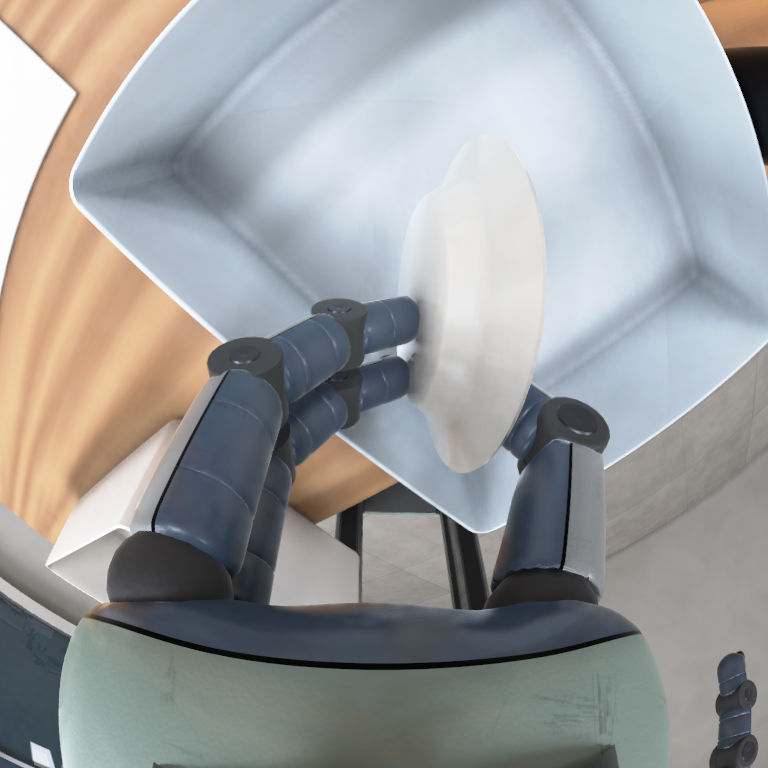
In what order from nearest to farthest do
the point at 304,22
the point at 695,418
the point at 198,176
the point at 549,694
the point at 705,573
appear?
the point at 549,694
the point at 304,22
the point at 198,176
the point at 695,418
the point at 705,573

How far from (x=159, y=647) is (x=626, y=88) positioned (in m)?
0.272

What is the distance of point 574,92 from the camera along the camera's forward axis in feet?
0.439

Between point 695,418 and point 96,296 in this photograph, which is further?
point 695,418

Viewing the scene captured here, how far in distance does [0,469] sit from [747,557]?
3412 millimetres

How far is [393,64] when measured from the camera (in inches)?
5.18

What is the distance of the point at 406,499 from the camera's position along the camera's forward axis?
1169mm

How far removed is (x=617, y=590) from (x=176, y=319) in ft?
9.830

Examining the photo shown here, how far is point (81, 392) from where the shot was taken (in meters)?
0.247

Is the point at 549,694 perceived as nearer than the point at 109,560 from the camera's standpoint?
Yes

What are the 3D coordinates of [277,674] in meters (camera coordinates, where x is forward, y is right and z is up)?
(0.024, -0.009, -0.026)

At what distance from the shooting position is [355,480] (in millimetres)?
308

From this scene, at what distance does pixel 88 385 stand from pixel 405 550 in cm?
191.6

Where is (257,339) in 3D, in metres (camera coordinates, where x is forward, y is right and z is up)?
(0.082, -0.030, 0.011)

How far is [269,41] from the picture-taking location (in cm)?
10.9

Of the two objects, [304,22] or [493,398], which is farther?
[304,22]

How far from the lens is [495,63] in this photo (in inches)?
5.07

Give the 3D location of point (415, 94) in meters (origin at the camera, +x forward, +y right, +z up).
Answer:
(0.142, 0.016, 0.147)

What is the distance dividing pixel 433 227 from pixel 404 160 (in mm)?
100

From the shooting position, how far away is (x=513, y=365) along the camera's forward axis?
7.7cm

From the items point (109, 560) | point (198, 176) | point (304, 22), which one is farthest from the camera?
point (109, 560)

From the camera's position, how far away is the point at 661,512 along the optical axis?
1.905 m

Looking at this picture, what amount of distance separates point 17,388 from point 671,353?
0.576 metres
